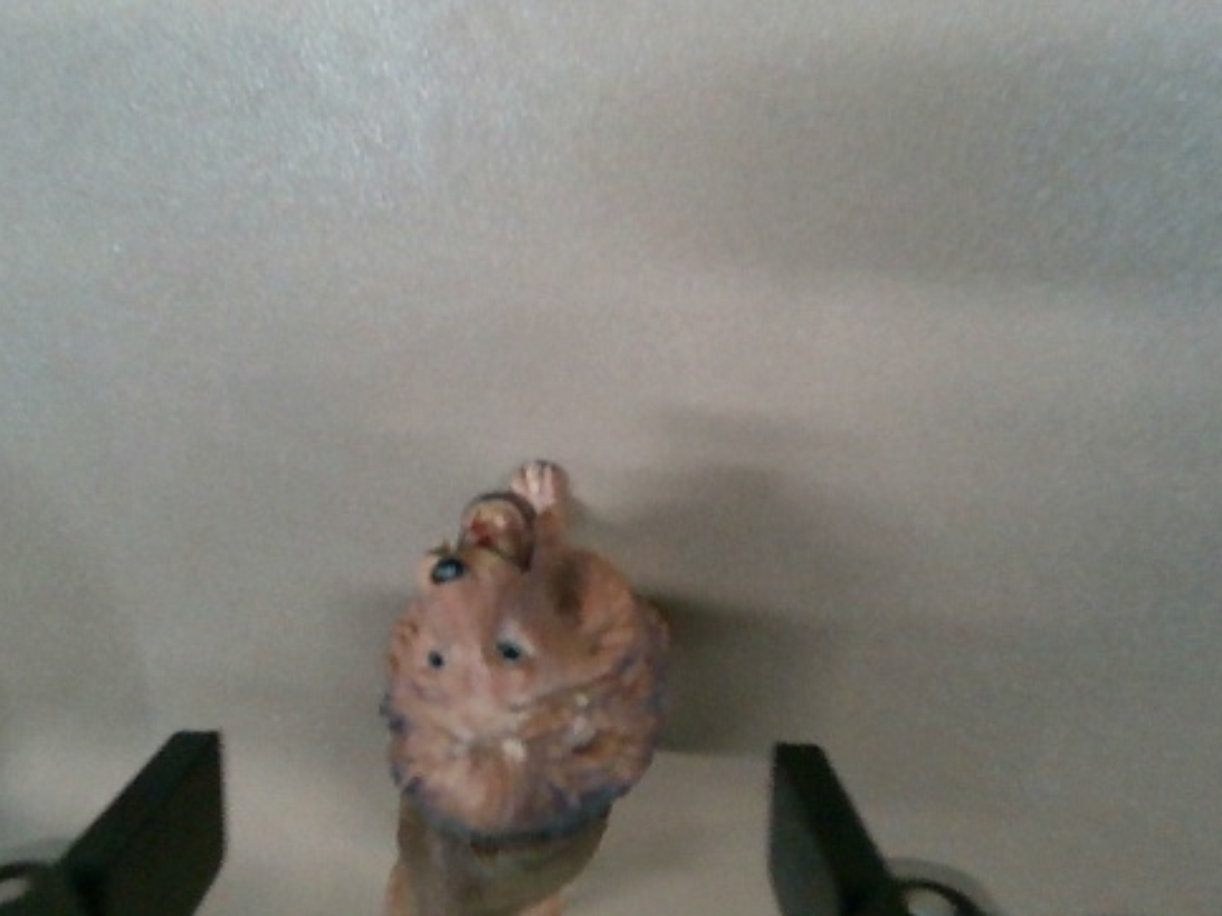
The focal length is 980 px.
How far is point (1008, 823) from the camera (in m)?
0.171
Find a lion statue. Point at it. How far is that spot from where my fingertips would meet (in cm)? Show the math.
Where the fingertips would meet: at (497, 804), depth ≈ 16.4 cm
Lion statue: at (507, 727), depth ≈ 11.2 cm
Forward = object depth - fingertip depth = 11.2 - 16.4 = -5.2 cm
Right of the fingertips ≈ 0.4 cm
Down from the fingertips ≈ -2.9 cm
Distance = √(forward² + right² + down²) = √((-5.2)² + 0.4² + (-2.9)²) = 6.0 cm
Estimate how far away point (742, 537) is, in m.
0.165
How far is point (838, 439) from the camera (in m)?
0.157
